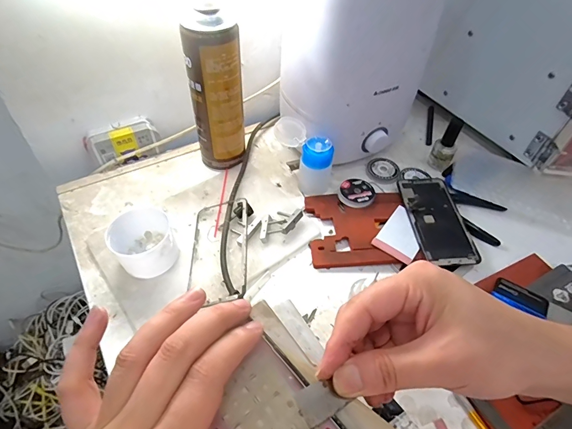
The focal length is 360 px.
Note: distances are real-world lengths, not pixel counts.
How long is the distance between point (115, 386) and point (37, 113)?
40.2cm

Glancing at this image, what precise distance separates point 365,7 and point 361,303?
29.9cm

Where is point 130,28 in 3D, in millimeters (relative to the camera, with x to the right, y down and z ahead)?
(-187, -224, 439)

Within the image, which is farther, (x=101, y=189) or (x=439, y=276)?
(x=101, y=189)

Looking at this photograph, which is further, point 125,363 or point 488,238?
point 488,238

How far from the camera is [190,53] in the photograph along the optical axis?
0.400 meters

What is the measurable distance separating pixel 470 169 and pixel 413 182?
8.0 centimetres

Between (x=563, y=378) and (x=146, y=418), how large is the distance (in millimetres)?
211

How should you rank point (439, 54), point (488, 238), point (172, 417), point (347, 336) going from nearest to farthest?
point (172, 417) < point (347, 336) < point (488, 238) < point (439, 54)

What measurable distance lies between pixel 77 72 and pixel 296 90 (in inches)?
10.47

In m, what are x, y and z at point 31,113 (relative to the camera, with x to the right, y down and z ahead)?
(-0.309, -0.122, 0.442)

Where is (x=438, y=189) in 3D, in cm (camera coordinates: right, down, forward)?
(20.4, -3.4, 48.8)

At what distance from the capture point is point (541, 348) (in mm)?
189

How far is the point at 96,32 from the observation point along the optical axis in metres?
0.424

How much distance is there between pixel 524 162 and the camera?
1.683 feet

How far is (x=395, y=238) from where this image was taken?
1.442 feet

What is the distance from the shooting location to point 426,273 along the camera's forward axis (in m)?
0.209

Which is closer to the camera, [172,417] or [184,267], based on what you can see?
[172,417]

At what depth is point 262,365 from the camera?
0.680ft

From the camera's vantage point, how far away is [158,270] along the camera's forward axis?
15.52 inches

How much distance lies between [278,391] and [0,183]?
2.249 feet

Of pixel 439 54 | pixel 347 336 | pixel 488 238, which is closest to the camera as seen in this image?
pixel 347 336

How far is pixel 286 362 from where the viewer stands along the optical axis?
0.208m
